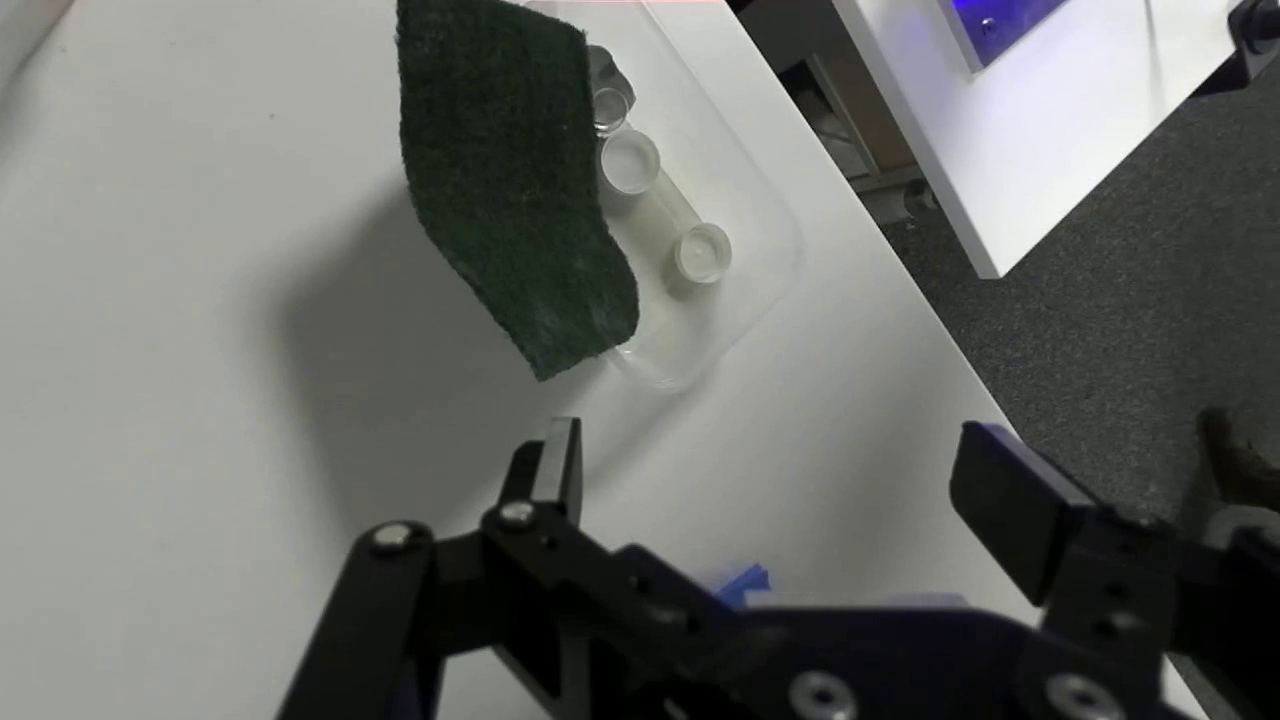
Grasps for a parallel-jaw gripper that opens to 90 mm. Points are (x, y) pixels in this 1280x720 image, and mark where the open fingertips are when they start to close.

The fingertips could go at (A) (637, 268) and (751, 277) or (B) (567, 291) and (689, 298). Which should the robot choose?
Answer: A

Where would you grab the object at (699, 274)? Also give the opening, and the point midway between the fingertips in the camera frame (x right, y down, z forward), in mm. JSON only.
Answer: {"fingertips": [[691, 204], [702, 302]], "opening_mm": 50, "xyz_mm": [28, -56, 378]}

